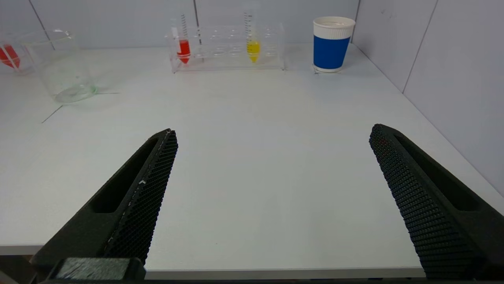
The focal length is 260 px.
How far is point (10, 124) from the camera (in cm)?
39.2
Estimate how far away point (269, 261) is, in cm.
21.5
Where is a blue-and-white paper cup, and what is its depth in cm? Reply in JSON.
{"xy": [333, 28], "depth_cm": 44.7}
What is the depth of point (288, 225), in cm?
24.2
